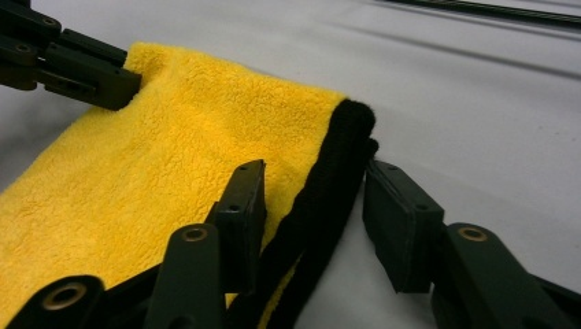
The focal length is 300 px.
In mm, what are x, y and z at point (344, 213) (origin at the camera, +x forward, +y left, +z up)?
(93, -17, -15)

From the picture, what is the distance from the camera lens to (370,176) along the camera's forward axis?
0.086 meters

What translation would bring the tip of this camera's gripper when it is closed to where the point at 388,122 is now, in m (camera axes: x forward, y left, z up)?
(0.013, -0.033, 0.024)

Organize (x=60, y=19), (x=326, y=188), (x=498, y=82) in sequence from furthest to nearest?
(x=60, y=19) > (x=498, y=82) > (x=326, y=188)

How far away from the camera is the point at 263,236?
0.095 meters

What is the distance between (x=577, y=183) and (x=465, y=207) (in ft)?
0.115

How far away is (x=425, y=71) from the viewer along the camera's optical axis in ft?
0.434

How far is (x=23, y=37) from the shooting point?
148 mm

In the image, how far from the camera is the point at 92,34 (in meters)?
0.232

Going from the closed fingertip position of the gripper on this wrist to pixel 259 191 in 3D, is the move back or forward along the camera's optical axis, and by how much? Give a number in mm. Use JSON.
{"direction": "back", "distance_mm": 27}

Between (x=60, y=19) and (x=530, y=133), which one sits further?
(x=60, y=19)

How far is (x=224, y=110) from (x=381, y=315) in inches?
3.72

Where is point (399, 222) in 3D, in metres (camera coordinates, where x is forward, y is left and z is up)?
(0.072, -0.026, -0.014)

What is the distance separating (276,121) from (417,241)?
0.059 meters

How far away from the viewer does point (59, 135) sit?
0.602 ft

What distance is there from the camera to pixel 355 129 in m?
0.094

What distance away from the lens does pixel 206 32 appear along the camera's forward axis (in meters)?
0.191

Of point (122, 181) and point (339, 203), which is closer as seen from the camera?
point (339, 203)

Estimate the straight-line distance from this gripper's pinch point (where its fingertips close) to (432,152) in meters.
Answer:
0.047

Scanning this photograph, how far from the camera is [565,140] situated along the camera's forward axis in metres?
0.104

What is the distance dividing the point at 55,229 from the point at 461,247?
15.5 cm

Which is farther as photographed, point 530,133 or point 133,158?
point 133,158

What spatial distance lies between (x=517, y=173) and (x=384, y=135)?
48 mm

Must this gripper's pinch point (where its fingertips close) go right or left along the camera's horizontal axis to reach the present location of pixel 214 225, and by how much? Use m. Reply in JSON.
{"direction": "left", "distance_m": 0.026}

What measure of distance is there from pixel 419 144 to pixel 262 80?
66mm

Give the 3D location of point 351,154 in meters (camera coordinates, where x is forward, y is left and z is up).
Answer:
(0.095, -0.020, 0.003)

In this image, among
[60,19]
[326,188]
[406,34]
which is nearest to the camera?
[326,188]
